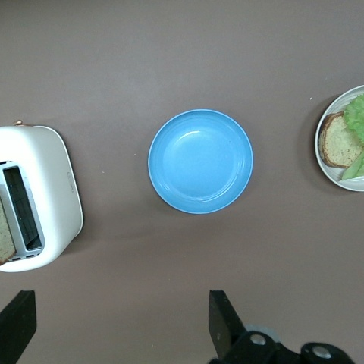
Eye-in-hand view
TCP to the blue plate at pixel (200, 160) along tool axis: 42.0 centimetres.
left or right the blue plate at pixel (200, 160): Right.
